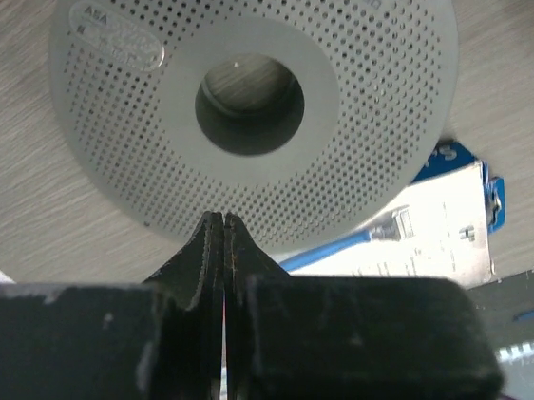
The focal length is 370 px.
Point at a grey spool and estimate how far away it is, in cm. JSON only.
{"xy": [355, 17], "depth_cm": 16.3}
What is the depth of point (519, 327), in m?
0.37
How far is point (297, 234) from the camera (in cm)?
22.8
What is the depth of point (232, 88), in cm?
25.1
